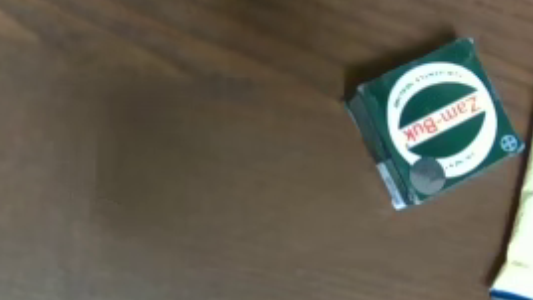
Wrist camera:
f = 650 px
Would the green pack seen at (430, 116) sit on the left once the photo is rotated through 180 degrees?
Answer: Yes.
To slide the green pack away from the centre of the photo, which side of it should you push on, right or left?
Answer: Left.
